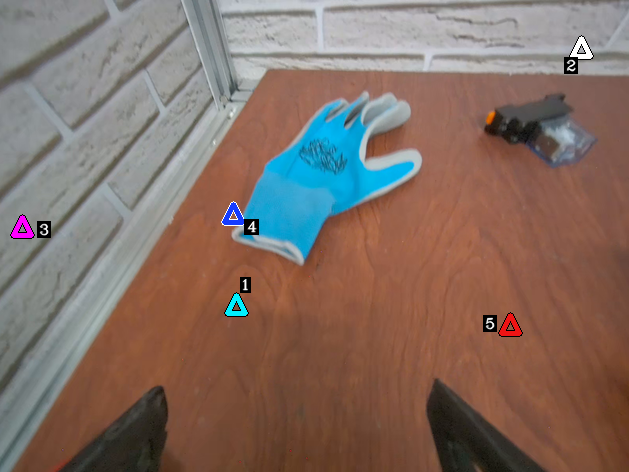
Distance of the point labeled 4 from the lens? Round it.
0.24 m
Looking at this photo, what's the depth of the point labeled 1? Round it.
0.19 m
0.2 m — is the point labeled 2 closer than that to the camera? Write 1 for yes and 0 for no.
0
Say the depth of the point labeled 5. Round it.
0.17 m
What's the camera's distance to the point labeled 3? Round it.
0.19 m
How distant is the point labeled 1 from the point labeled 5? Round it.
0.18 m
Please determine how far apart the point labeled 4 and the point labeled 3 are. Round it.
0.16 m
